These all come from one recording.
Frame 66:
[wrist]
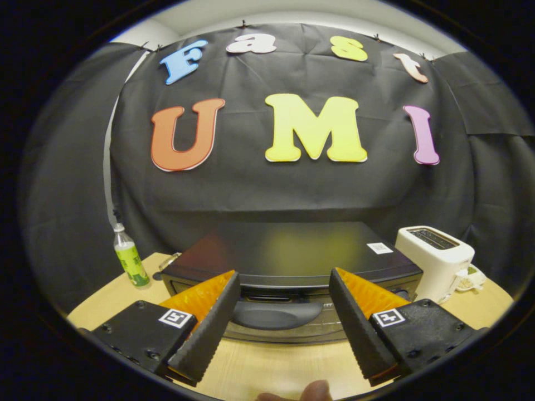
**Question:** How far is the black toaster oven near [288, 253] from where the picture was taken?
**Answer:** around 23.6 centimetres

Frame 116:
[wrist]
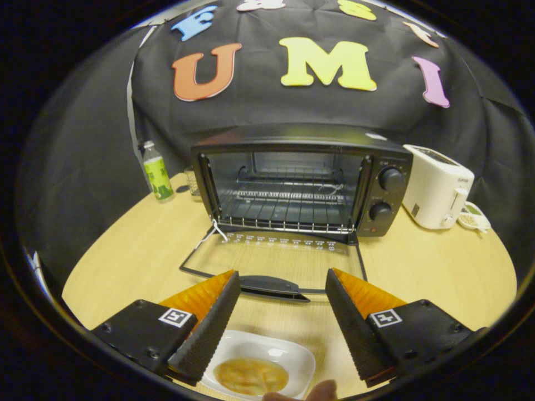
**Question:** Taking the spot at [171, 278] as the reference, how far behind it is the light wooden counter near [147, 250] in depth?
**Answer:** around 6.5 centimetres

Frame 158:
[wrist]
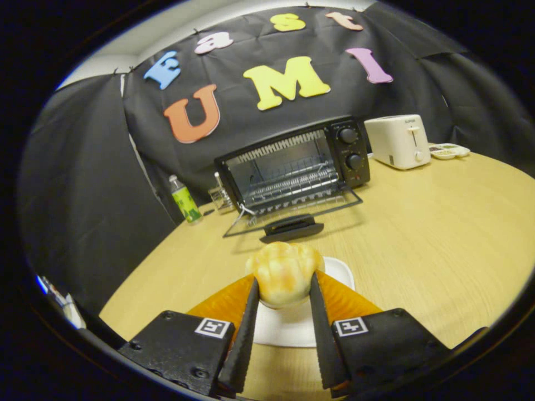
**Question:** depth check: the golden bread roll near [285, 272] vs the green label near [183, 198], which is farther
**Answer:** the green label

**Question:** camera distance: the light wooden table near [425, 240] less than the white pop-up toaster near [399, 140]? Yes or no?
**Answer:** yes

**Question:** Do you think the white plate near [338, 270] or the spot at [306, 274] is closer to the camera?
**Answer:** the spot at [306, 274]

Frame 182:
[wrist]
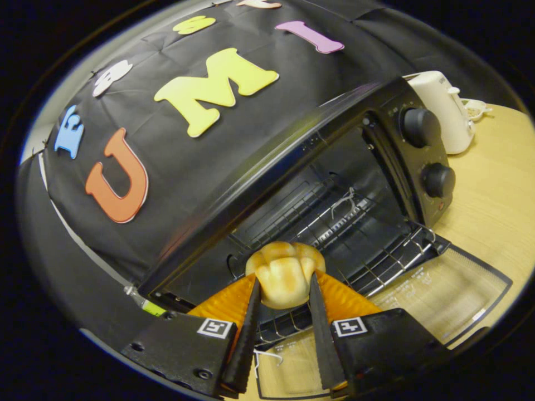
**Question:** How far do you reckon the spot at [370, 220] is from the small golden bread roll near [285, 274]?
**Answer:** around 15.7 centimetres

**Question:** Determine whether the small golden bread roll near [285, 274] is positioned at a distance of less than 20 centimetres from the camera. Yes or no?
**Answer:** yes

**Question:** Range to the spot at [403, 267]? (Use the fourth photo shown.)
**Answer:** around 12.8 centimetres

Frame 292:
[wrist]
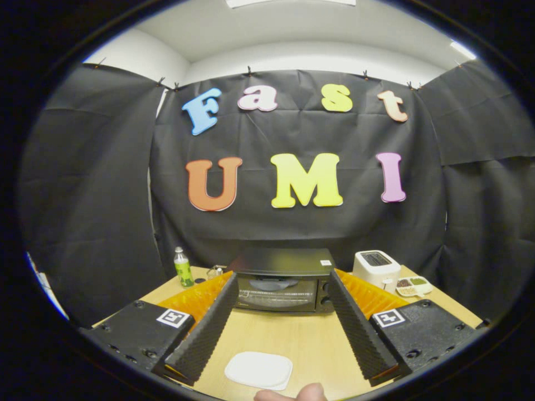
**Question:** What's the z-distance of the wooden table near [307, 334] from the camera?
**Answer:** around 36.0 centimetres

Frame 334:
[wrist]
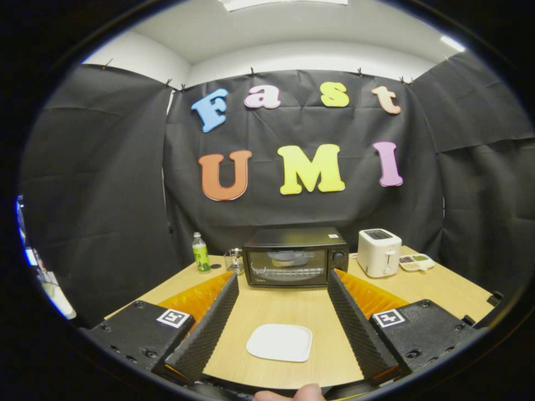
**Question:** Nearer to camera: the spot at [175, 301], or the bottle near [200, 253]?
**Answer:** the spot at [175, 301]

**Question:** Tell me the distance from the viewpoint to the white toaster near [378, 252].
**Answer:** around 50.7 centimetres

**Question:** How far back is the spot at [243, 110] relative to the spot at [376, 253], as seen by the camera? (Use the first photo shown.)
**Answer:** around 36.7 centimetres

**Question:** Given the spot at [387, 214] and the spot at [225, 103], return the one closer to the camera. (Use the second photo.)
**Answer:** the spot at [387, 214]

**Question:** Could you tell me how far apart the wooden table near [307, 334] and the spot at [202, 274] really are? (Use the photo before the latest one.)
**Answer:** around 61.9 centimetres

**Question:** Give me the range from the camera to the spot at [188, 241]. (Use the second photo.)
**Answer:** around 34.5 centimetres

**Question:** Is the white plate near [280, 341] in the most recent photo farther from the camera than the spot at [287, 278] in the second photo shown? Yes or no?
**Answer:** yes

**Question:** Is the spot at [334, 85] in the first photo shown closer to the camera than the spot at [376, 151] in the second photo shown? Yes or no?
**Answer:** no

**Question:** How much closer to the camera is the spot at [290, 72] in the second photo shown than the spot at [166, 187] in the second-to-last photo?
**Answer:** 44.7 centimetres

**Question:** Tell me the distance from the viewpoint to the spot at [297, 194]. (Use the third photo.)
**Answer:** around 43.2 centimetres

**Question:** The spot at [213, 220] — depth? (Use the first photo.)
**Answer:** around 58.2 centimetres

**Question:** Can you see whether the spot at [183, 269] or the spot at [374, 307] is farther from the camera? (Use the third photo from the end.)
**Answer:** the spot at [183, 269]

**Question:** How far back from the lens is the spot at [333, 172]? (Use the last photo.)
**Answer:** around 93.0 centimetres

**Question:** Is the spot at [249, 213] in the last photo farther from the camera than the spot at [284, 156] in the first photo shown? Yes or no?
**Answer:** yes

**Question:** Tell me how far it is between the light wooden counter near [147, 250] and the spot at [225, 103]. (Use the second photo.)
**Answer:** around 59.3 centimetres

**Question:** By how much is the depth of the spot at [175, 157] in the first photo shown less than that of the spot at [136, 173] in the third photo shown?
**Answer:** 21.8 centimetres

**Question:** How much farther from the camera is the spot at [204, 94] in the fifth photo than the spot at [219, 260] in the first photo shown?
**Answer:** 75.9 centimetres

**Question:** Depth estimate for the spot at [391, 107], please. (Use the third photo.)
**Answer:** around 58.9 centimetres

